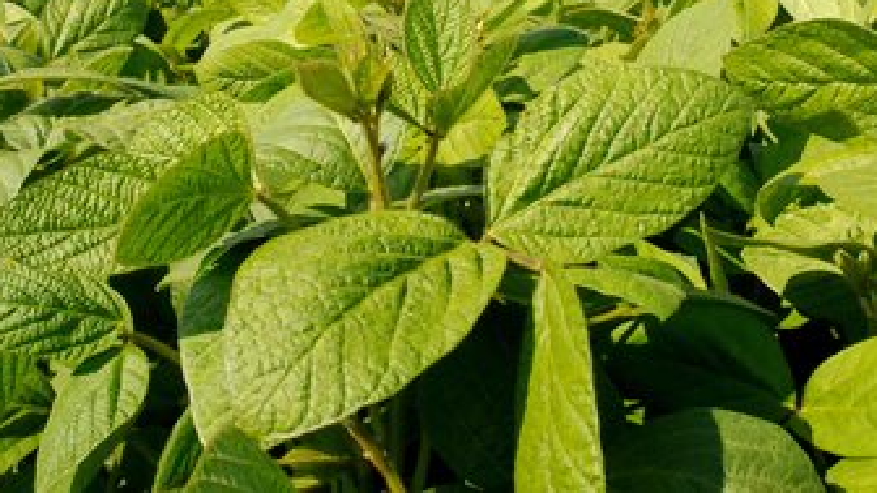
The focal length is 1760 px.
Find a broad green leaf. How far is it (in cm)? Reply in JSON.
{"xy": [348, 316], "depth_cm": 52.7}
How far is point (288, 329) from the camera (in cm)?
52.6
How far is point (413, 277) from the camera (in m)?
0.528
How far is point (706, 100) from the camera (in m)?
0.532
